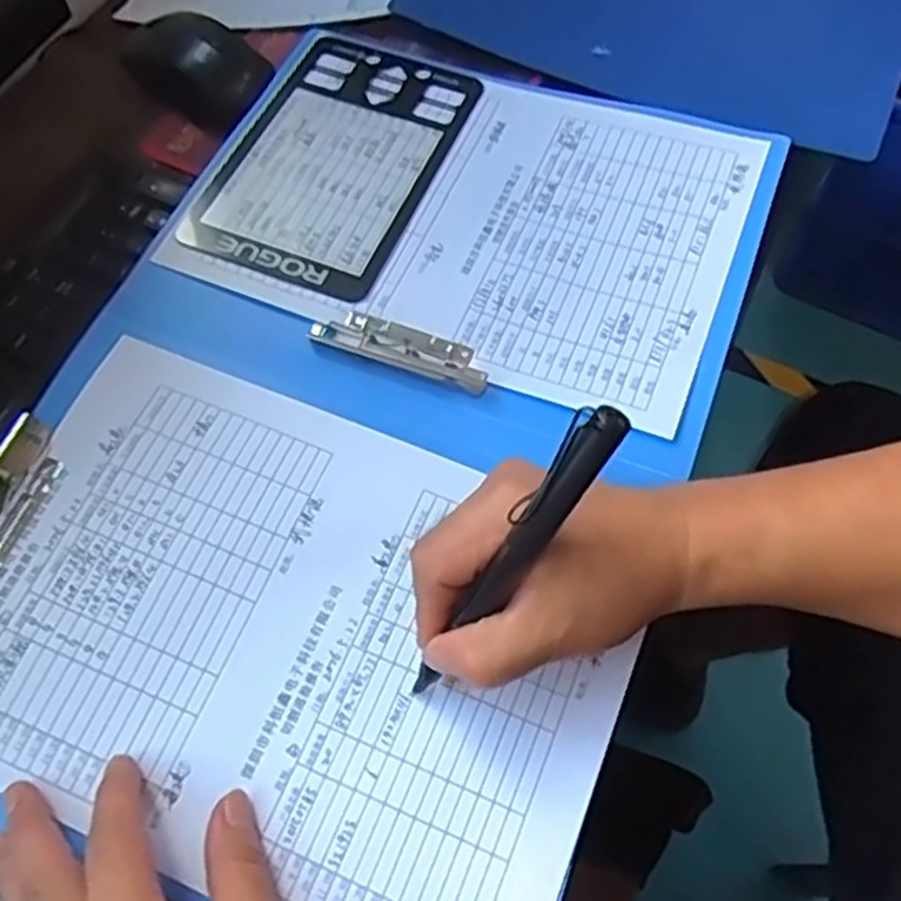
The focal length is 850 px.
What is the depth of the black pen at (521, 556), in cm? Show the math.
Edges: (612, 406), (420, 693)
Actual size parallel to the image plane ≈ 13.1 cm
Size in the image = √((612 - 420)² + (693 - 406)²) = 345 px
Distance = focal length × actual size / size in the image = 850 × 13.1 / 345 = 32.3 cm
